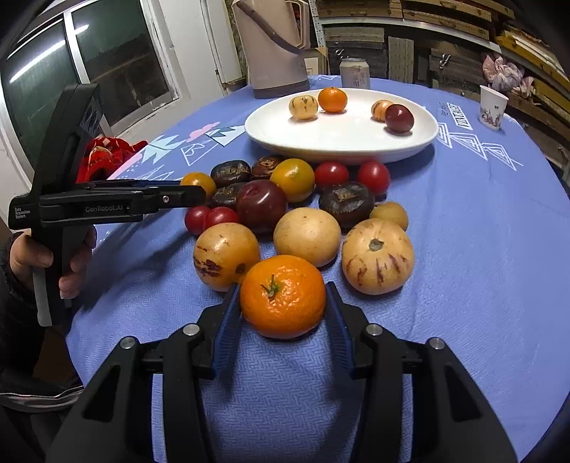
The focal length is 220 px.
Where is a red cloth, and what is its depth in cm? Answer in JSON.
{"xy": [105, 153], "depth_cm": 58.8}
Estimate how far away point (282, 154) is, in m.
0.207
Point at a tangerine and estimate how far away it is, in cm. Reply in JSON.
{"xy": [281, 293], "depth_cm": 9.7}
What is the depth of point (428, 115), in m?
0.214
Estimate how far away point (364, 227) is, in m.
0.124
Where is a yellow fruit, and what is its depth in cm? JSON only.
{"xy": [390, 211], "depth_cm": 13.7}
